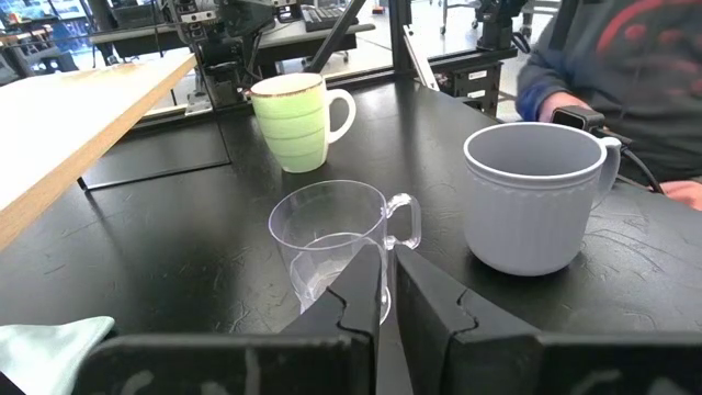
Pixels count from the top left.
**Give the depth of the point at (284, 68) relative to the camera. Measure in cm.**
110.9

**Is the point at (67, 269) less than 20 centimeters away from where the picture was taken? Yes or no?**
No

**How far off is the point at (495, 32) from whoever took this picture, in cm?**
81.4

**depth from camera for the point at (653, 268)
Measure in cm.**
24.4

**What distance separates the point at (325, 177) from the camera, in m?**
0.420

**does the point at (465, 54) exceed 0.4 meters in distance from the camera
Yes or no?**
Yes

